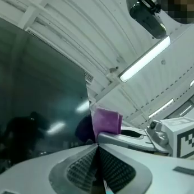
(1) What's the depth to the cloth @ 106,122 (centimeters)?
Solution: Approximately 15.6 centimeters.
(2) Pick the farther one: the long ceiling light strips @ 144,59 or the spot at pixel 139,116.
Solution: The more distant is the spot at pixel 139,116.
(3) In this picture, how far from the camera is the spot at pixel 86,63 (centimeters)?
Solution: 149.4 centimeters, roughly.
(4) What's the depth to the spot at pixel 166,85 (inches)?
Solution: That's 97.8 inches.
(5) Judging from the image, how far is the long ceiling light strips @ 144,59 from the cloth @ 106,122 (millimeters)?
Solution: Looks like 1464 millimeters.
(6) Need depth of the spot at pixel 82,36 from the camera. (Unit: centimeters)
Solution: Close to 116.2 centimeters.
